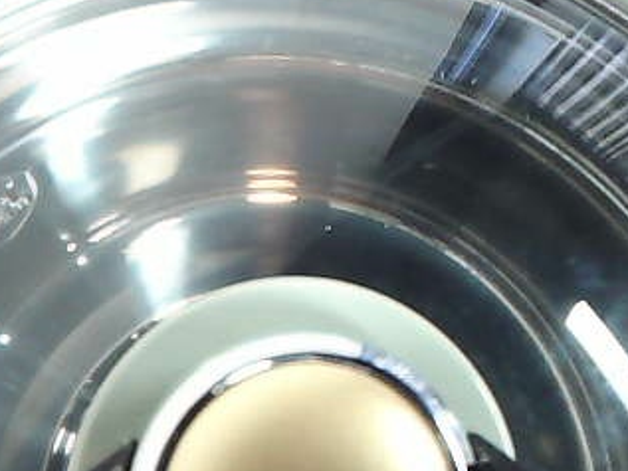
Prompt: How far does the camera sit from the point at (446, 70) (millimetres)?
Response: The point at (446, 70) appears at a camera distance of 195 millimetres.

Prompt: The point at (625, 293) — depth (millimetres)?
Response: From the lens, the point at (625, 293) is about 190 millimetres away.

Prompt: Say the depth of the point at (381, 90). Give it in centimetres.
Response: Seen from the camera, the point at (381, 90) lies at a depth of 19.6 centimetres.

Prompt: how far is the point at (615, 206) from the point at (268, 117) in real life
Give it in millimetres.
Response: The estimated distance from the point at (615, 206) to the point at (268, 117) is 77 millimetres.

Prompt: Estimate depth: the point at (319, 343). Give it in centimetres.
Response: The camera is separated from the point at (319, 343) by 11.1 centimetres.

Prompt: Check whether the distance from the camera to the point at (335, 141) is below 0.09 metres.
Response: Nope.

